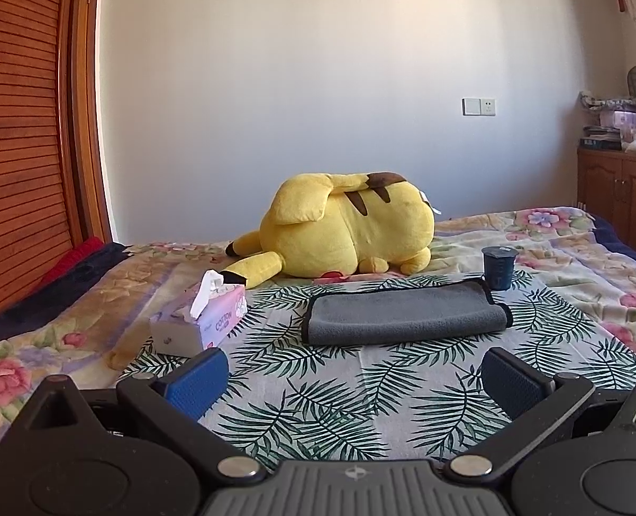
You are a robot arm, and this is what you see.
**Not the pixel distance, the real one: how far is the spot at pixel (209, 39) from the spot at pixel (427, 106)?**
about 108 cm

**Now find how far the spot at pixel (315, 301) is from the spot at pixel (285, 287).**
about 11 cm

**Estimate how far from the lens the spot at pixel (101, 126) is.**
about 174 cm

